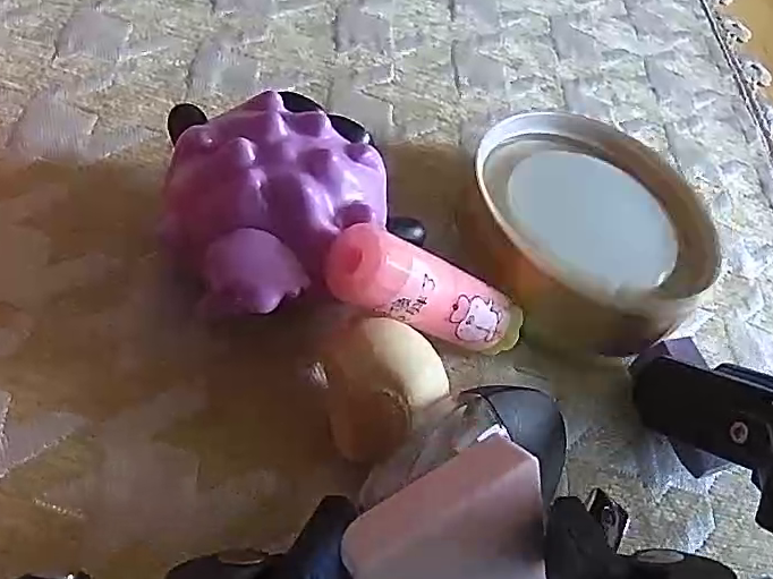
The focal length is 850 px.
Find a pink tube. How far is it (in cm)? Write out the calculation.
Position in the image: (426, 297)
Edge pixels: (407, 324), (442, 258)
Size in pixels = sqrt((442 - 407)**2 + (324 - 258)**2) = 75 px
Physical size ~ 1.6 cm
Depth = focal length * physical size / size in pixels = 850 * 1.6 / 75 = 18.1 cm
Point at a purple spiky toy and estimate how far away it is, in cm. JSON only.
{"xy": [268, 212], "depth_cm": 16.8}
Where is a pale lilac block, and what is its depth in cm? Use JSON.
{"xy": [455, 569], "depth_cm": 13.1}
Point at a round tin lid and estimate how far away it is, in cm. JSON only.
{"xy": [602, 235], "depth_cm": 22.8}
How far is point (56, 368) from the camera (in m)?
0.171
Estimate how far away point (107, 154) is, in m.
0.210
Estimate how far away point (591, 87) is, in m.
0.312
